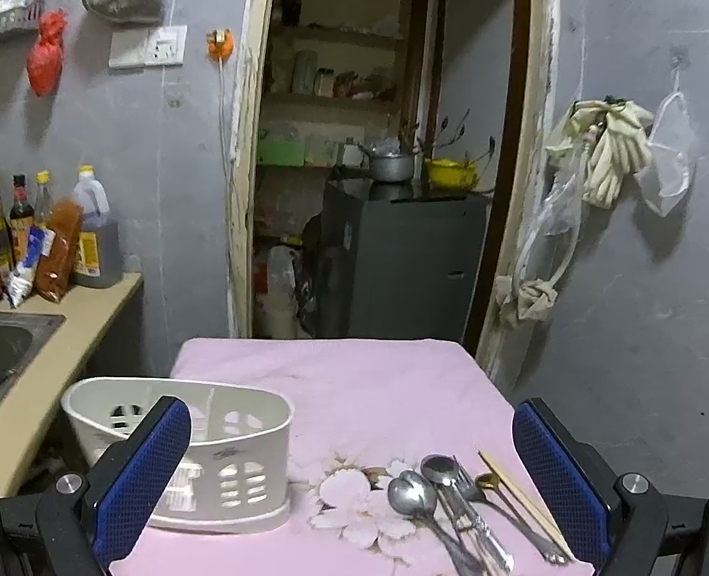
Operator: Which one is more in the foreground, pixel <476, 516> or pixel <246, 143>?
Robot: pixel <476, 516>
Operator: Would you say pixel <406, 157> lies more than 3000 mm from where the camera is?
Robot: No.
Operator: Estimate the true distance between pixel <476, 516> and pixel <180, 435>. Give it in mm. No need to be exact. Number only.
Robot: 337
Operator: I'd like the distance from the camera to pixel <600, 98>. Give it in mm. No need to be exact. Number only.
Robot: 765
